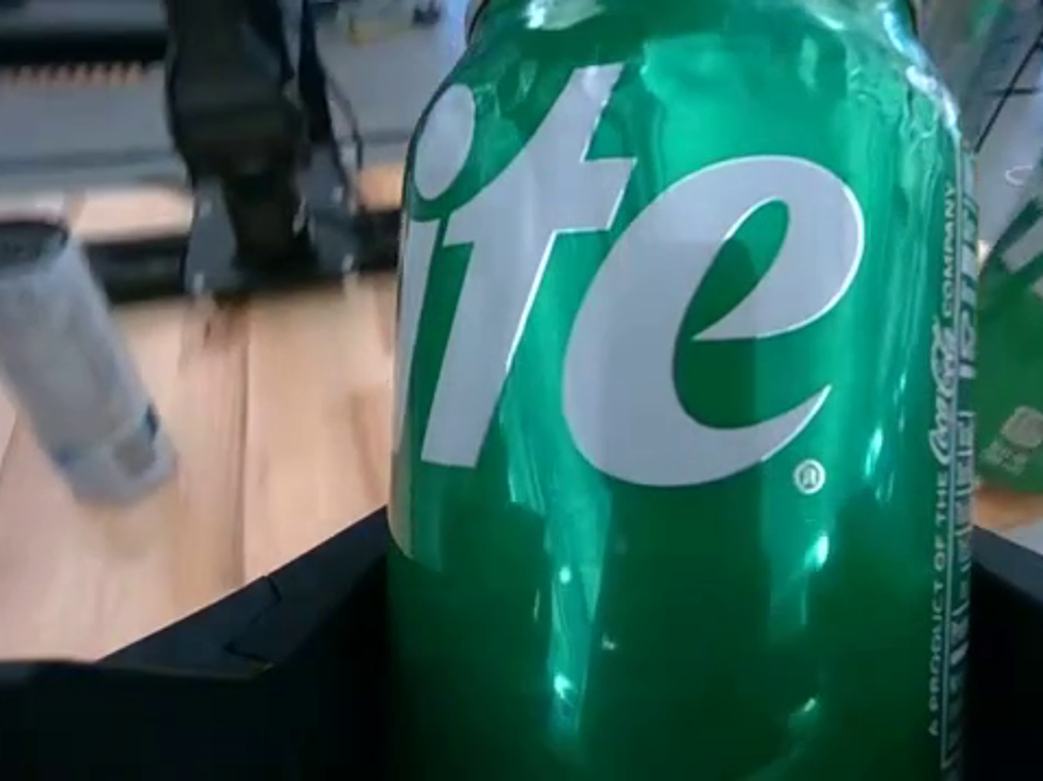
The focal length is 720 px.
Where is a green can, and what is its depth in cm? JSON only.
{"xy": [686, 467], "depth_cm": 5.8}
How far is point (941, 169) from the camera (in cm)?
6.4
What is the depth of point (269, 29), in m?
0.470
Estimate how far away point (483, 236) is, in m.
0.065
